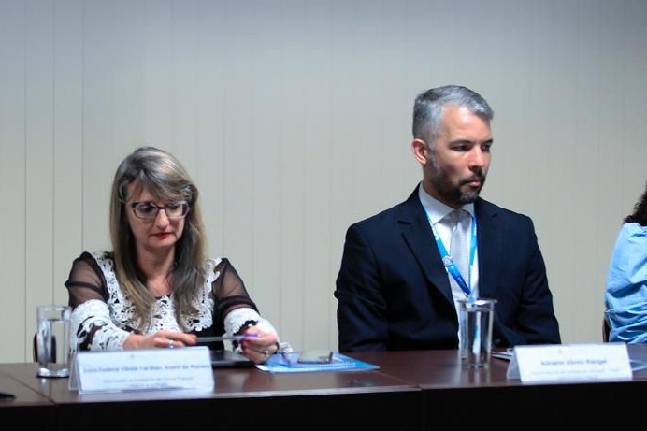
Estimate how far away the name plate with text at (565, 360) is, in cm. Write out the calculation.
Endpoints: (506, 373), (638, 369)
Physical size: about 24.6 cm
Apparent size = sqrt((638 - 506)^2 + (373 - 369)^2) = 132 px
Focal length: about 2170 px
Distance = focal length * physical size / apparent size = 2170 * 24.6 / 132 = 404.4 cm
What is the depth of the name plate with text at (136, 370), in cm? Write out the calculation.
Endpoints: (74, 371), (213, 369)
Physical size: about 24.9 cm
Apparent size = sqrt((213 - 74)^2 + (371 - 369)^2) = 139 px
Distance = focal length * physical size / apparent size = 2170 * 24.9 / 139 = 388.7 cm
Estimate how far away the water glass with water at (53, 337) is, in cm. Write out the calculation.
Endpoints: (53, 305), (53, 377)
Physical size: about 13.6 cm
Apparent size = 377 - 305 = 72 px
Distance = focal length * physical size / apparent size = 2170 * 13.6 / 72 = 409.9 cm
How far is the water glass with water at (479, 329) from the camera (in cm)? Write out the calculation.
Endpoints: (476, 299), (476, 368)
Physical size: about 13.4 cm
Apparent size = 368 - 299 = 69 px
Distance = focal length * physical size / apparent size = 2170 * 13.4 / 69 = 421.4 cm
